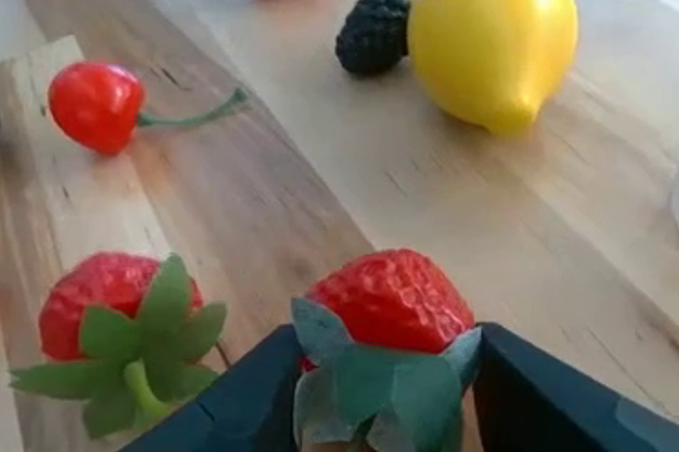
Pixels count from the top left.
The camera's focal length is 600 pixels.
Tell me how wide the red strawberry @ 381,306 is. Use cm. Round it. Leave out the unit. 2
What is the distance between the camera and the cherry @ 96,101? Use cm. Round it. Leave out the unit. 16
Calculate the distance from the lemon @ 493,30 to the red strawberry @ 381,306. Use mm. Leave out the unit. 80
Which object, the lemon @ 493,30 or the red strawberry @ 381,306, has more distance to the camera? lemon
